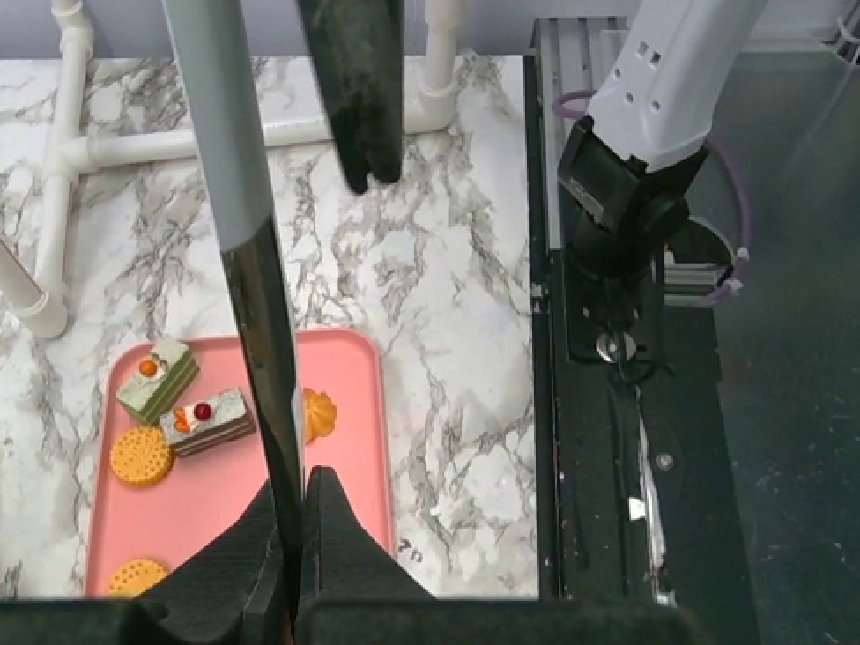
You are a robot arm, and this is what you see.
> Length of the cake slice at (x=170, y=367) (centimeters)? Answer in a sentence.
I'd guess 6.7 cm.
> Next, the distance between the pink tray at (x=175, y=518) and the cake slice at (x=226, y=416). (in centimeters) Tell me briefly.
Around 8.6 cm.
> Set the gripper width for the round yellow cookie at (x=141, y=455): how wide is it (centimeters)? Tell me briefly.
Approximately 4.5 cm.
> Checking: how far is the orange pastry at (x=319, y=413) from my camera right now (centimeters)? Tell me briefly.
Around 53.5 cm.
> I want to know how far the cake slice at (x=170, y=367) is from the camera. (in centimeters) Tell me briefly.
Maybe 52.6 cm.
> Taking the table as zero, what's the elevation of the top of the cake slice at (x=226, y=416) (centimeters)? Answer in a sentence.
It reaches 4.6 cm.
